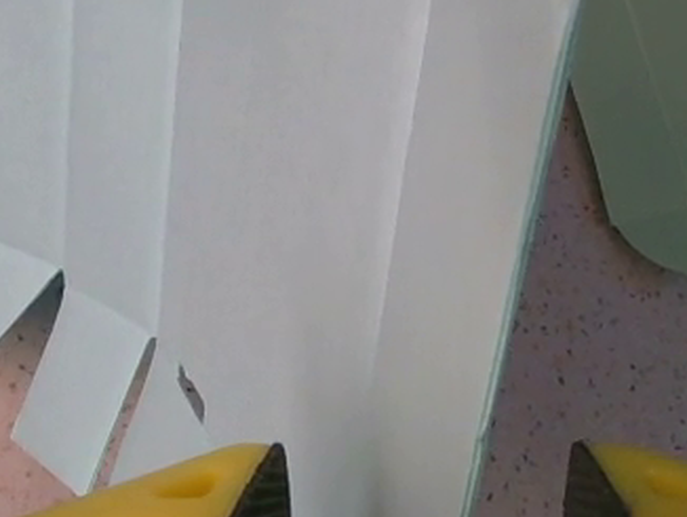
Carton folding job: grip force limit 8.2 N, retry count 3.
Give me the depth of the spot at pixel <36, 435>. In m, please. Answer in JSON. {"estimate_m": 0.236}
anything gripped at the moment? No, nothing is clamped between the fingers.
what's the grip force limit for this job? 8.2 N
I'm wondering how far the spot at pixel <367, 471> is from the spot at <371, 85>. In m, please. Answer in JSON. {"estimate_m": 0.050}
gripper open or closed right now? open, jaws wide apart
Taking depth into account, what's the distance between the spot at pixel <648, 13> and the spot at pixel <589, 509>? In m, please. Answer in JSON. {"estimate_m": 0.330}
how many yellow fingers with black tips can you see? Two yellow fingers are visible, one at each bottom corner.
